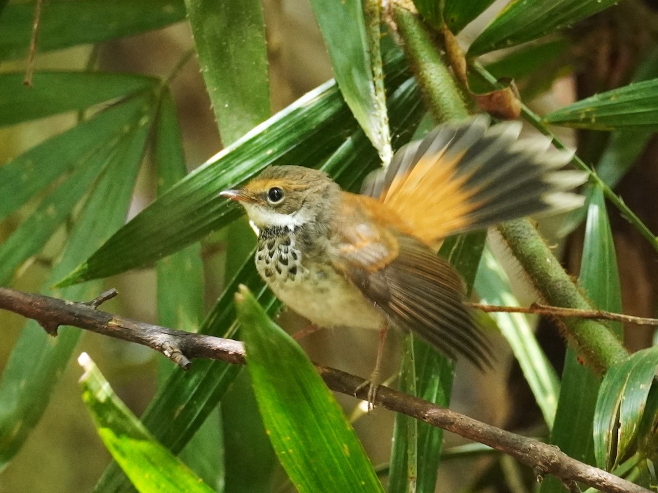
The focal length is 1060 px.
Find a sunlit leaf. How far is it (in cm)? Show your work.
Location: (233, 170)
Opposite edges: (63, 282), (404, 66)
Size in the image = √((404 - 63)² + (282 - 66)²) = 404 px
Physical size ≈ 10.5 cm
Distance from the camera = focal length · physical size / size in the image = 1060 · 10.5 / 404 = 27.5 cm
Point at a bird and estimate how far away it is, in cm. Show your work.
Location: (401, 230)
Opposite edges: (265, 281), (579, 171)
Size in the image = √((579 - 265)² + (281 - 171)²) = 333 px
Physical size ≈ 8.8 cm
Distance from the camera = focal length · physical size / size in the image = 1060 · 8.8 / 333 = 28.0 cm
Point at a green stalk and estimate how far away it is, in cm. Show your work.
Location: (518, 229)
Opposite edges: (397, 4), (604, 369)
Size in the image = √((604 - 397)² + (369 - 4)²) = 420 px
Physical size ≈ 10.6 cm
Distance from the camera = focal length · physical size / size in the image = 1060 · 10.6 / 420 = 26.8 cm
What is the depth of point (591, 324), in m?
0.26
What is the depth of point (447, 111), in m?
0.28
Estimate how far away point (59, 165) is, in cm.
31.7
